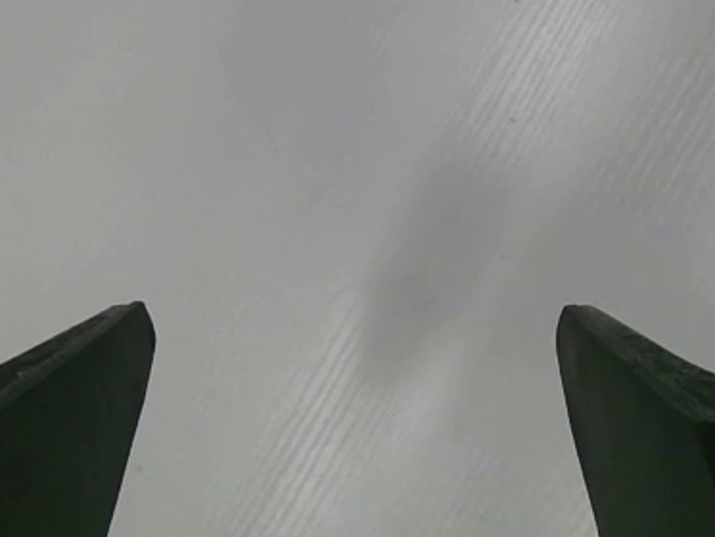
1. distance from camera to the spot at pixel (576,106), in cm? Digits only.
30.0
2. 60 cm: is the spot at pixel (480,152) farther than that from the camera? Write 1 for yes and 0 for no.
0
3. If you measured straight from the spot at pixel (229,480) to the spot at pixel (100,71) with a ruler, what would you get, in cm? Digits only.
18.8
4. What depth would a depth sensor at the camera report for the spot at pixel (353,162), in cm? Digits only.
31.5
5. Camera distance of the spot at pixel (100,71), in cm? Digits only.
33.5
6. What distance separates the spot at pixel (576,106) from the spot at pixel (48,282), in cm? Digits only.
24.0
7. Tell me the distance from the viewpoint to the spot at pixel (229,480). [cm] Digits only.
32.1
